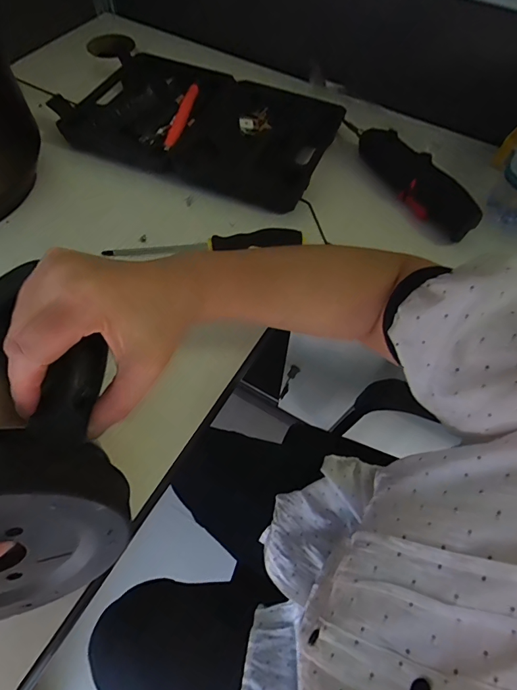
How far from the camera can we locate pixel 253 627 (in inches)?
18.78

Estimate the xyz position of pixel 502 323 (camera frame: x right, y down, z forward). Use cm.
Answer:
(15.4, -1.3, 25.2)

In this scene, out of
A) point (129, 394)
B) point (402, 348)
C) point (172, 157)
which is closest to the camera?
point (129, 394)

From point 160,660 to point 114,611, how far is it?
9.4 cm

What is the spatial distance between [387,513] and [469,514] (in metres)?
0.068

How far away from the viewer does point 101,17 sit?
0.726 metres

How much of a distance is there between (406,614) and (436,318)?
182 mm

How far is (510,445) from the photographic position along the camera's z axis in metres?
0.232

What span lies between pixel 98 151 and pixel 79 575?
1.623ft

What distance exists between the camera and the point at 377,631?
0.789 feet

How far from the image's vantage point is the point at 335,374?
797mm

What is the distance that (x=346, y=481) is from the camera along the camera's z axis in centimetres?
49.2

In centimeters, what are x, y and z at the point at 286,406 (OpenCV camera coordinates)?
(7.2, 15.8, 102.5)

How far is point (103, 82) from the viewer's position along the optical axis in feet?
1.948

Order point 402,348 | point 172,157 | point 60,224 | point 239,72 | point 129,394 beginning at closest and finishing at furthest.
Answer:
point 129,394 → point 402,348 → point 172,157 → point 60,224 → point 239,72

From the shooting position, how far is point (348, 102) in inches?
22.67

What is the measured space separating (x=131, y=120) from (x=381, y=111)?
345mm

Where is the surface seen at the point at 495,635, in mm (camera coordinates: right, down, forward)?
(119, 145, 200)

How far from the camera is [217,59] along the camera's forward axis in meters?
0.656

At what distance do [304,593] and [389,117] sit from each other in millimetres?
610

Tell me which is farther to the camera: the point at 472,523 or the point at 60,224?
the point at 60,224

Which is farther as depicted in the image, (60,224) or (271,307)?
(60,224)

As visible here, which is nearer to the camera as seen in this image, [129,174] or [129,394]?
[129,394]
